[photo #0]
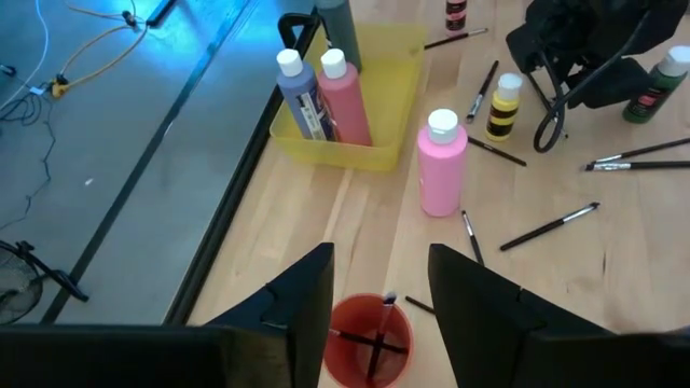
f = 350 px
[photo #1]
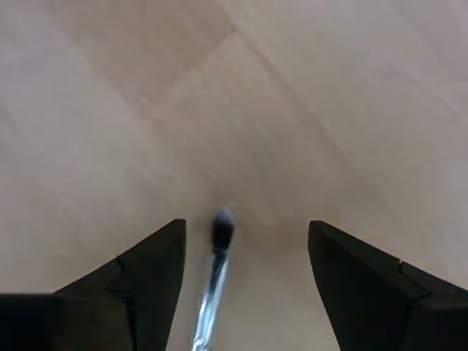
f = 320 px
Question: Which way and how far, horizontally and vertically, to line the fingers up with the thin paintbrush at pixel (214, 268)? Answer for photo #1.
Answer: Left: 1.1cm; down: 1.5cm.

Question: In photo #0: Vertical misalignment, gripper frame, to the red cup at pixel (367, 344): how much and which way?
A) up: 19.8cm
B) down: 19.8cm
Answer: B

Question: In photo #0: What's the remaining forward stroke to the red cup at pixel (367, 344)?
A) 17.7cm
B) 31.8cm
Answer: A

